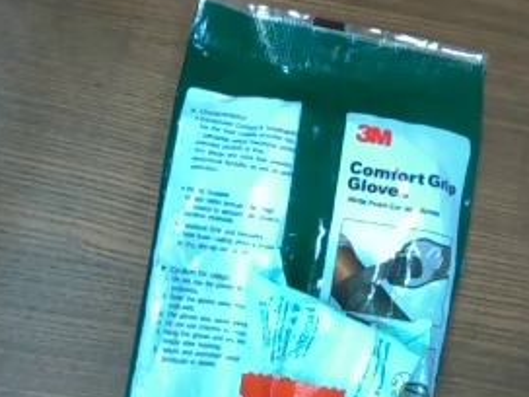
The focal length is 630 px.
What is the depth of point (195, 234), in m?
0.261
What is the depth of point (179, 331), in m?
0.253
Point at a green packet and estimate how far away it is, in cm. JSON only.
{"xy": [319, 176], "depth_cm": 27.1}
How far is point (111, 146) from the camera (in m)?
0.275
